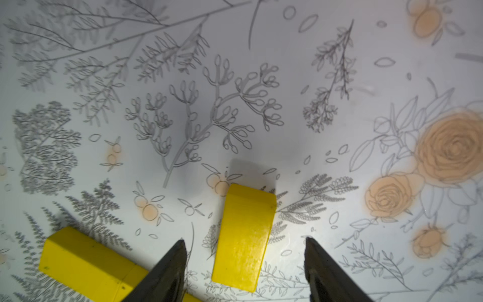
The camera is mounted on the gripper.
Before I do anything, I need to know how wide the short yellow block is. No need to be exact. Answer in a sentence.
My estimate is 3 centimetres.
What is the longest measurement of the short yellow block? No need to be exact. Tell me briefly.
Around 6 centimetres long.
